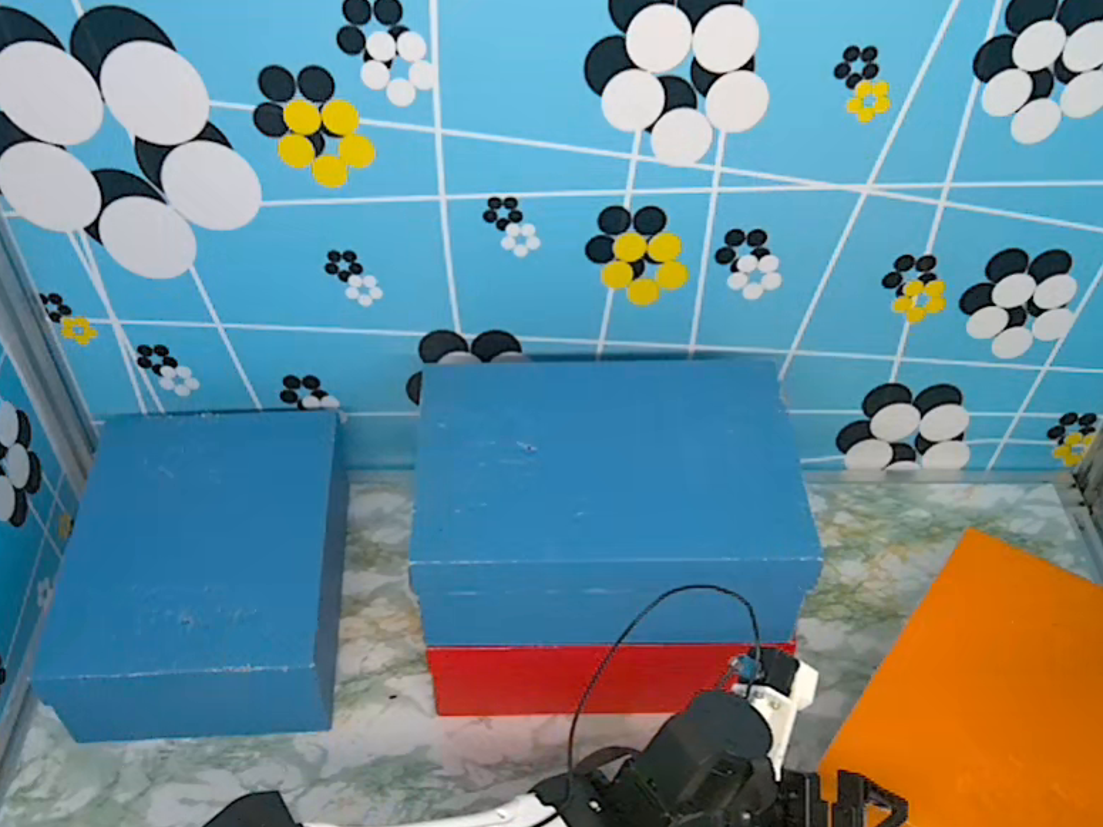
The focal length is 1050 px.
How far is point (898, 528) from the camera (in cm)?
118.3
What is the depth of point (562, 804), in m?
0.63
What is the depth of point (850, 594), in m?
1.13
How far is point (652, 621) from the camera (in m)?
0.76
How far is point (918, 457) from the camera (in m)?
1.26
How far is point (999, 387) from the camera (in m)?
1.17
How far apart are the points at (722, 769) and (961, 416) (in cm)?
75.3
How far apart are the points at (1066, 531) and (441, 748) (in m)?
0.74
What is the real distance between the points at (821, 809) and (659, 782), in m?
0.14
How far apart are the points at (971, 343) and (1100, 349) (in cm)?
14.4
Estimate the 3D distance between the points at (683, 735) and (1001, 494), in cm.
76.3
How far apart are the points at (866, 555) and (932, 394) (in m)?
0.20
